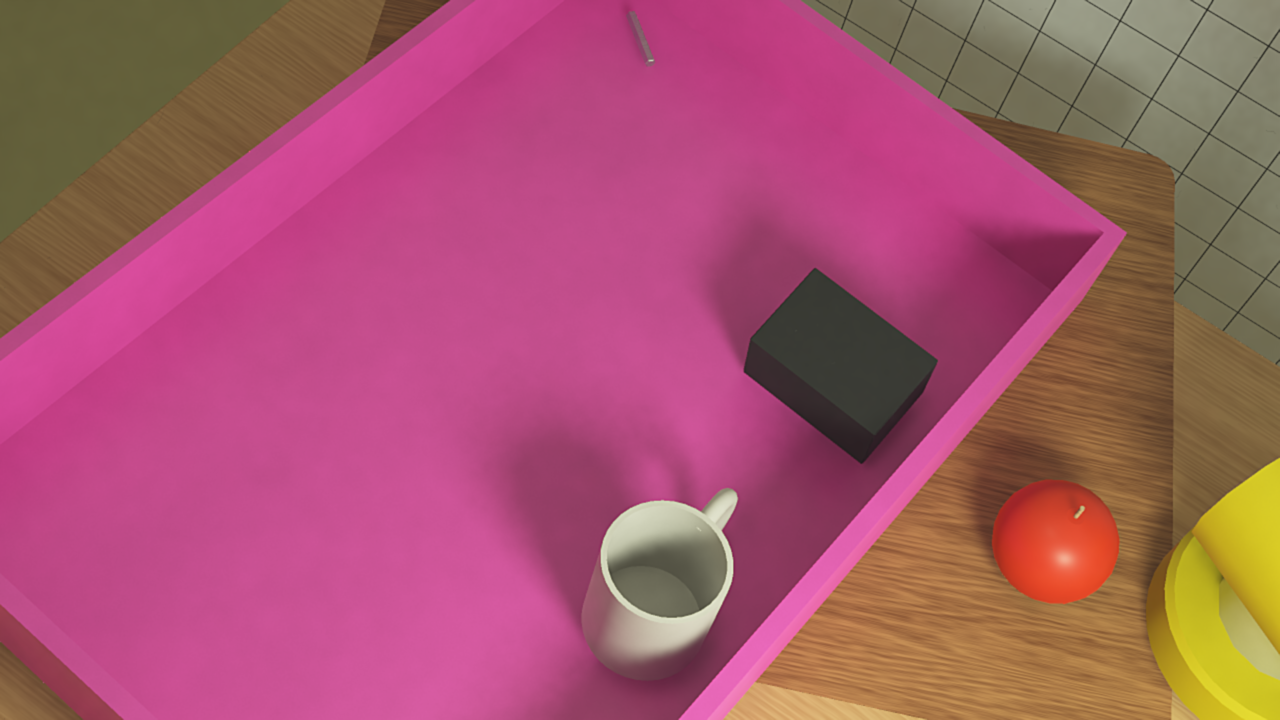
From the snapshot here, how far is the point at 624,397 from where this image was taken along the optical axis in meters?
1.036

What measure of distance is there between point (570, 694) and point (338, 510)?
0.535ft

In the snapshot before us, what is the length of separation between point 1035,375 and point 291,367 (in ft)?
1.477

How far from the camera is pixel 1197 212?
4.598 feet

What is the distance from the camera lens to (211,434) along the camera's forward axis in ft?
3.225

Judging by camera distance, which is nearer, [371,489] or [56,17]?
[371,489]

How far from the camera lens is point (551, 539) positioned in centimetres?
98.2

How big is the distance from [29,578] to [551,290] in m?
0.339

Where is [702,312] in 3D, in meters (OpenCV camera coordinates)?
(0.038, -0.029, 1.075)

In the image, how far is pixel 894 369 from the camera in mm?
1008

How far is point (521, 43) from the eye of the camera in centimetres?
116.3

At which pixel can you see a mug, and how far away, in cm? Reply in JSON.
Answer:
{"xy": [660, 581], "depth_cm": 97.4}

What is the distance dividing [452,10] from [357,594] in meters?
0.362

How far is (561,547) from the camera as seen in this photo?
0.980 meters

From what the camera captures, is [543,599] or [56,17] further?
[56,17]

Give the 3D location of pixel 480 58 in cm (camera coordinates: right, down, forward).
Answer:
(-10.3, -19.4, 114.0)

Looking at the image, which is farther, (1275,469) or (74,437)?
(74,437)

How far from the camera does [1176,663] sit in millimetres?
980
